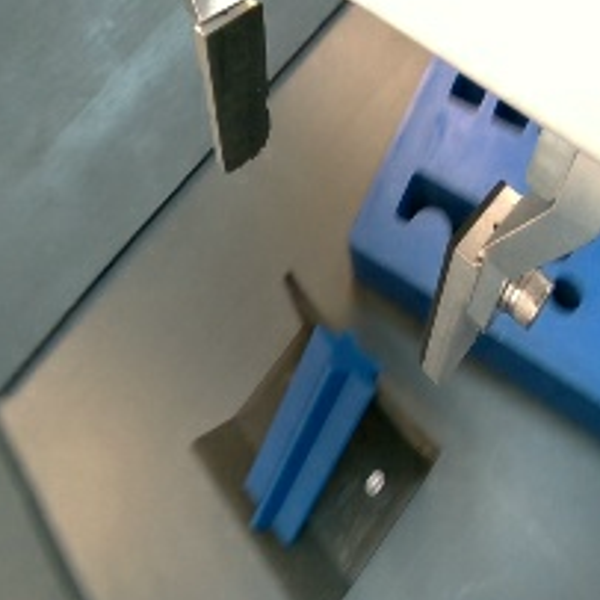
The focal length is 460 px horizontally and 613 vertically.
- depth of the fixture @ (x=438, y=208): 33.3 centimeters
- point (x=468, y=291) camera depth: 11.4 centimeters
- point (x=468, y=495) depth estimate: 29.9 centimeters
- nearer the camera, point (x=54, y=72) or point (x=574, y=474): Point (x=574, y=474)
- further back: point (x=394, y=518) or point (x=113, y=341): Point (x=113, y=341)
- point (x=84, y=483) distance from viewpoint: 35.0 centimeters
